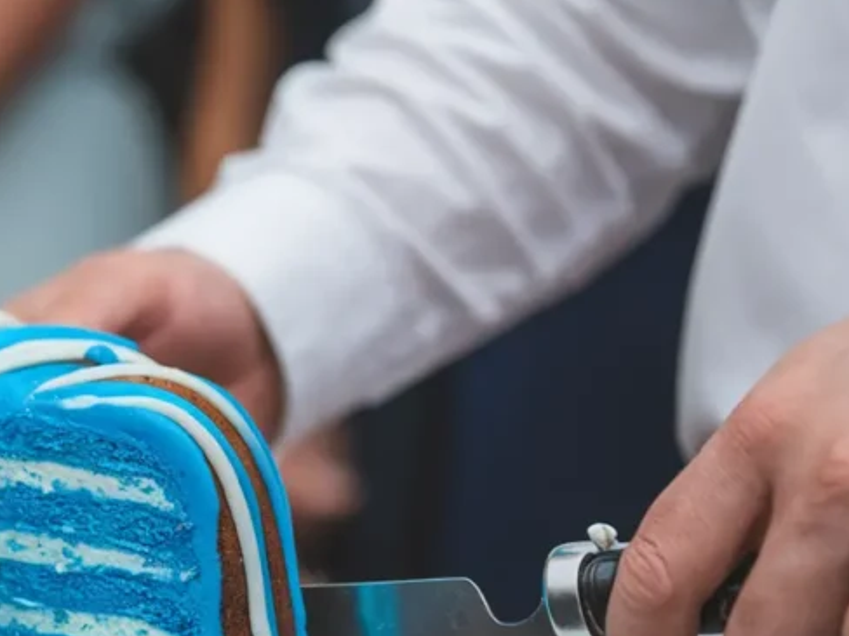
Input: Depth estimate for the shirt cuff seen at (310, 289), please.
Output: 941 mm
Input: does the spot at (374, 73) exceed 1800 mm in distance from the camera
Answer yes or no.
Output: No
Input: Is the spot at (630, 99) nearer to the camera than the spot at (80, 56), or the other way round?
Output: The spot at (630, 99)
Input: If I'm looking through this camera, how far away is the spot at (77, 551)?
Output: 876 mm
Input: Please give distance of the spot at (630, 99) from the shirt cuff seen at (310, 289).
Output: 110 mm
